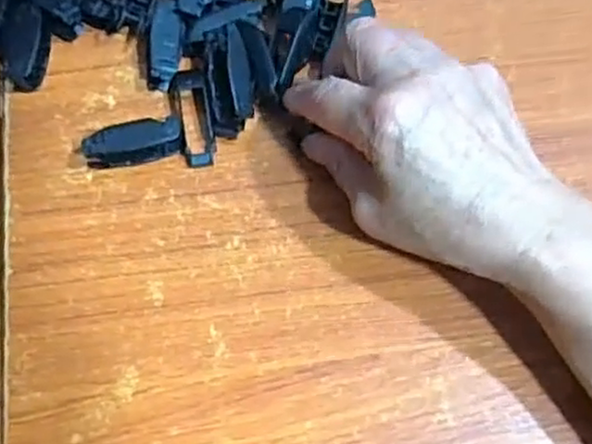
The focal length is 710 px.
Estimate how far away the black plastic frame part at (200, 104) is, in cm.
36.9
